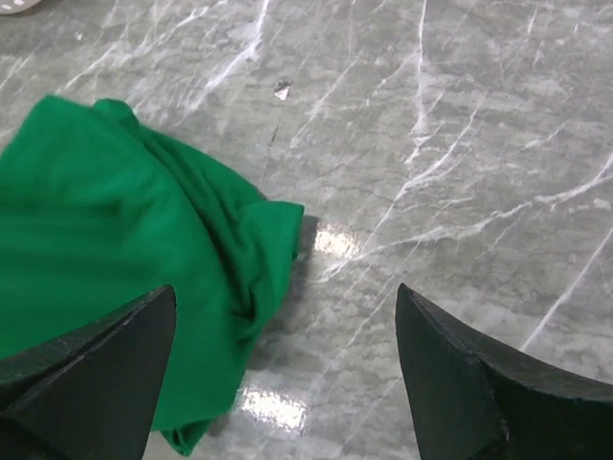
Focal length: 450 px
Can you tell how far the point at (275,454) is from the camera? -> Close to 0.265 m.
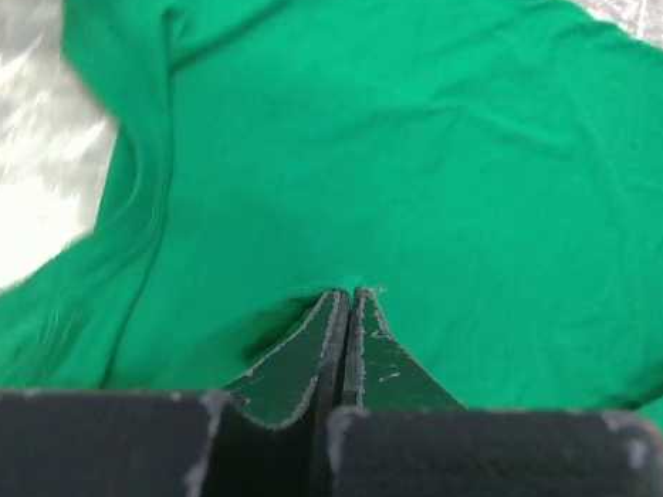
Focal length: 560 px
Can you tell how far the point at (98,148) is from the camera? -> Close to 0.273 m.
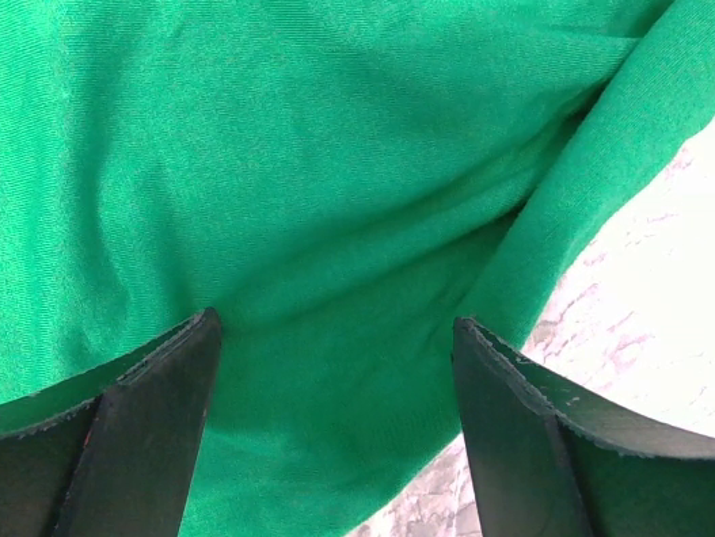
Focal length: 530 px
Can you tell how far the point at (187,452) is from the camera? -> Close to 0.125 m.
